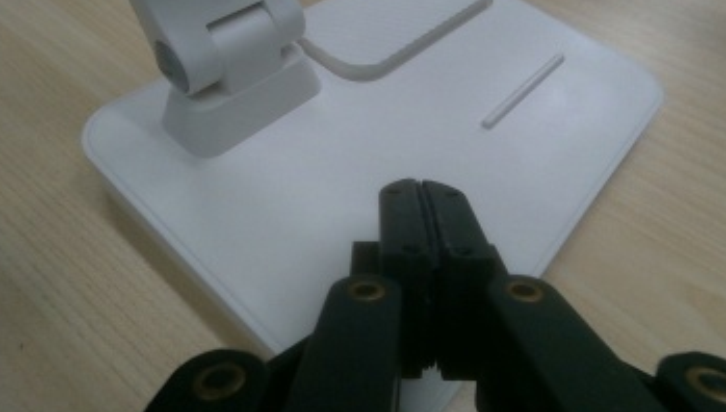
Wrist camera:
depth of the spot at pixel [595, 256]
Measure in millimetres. The camera is 135mm from the spot at pixel [595, 256].
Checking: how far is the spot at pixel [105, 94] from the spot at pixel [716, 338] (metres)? About 0.206m, straight-line.
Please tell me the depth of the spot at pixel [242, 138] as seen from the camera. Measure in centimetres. 12.8cm or so.
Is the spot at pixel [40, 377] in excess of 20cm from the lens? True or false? false
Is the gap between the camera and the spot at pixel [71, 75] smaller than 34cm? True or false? true
